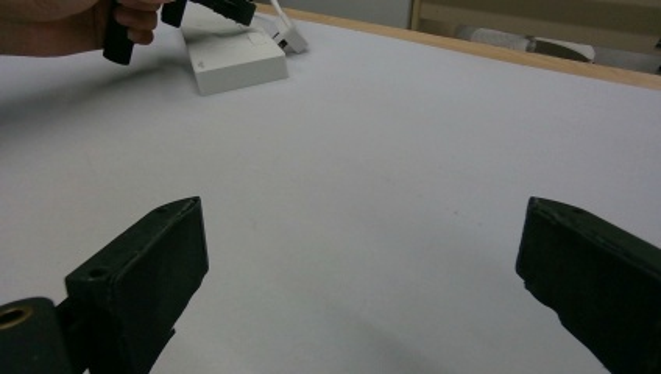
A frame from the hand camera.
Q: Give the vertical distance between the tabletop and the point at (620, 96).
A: 0.000 metres.
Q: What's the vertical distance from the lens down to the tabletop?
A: 0.149 metres.
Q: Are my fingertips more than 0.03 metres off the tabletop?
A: Yes.
